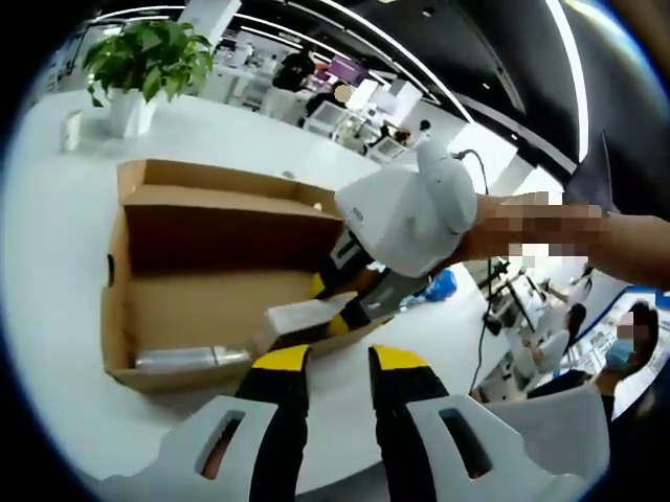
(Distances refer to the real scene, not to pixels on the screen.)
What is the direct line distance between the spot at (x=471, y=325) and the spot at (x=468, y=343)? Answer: ~0.084 meters
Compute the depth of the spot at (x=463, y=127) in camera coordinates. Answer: ~4.517 meters
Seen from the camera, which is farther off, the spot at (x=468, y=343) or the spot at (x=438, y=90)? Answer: the spot at (x=438, y=90)
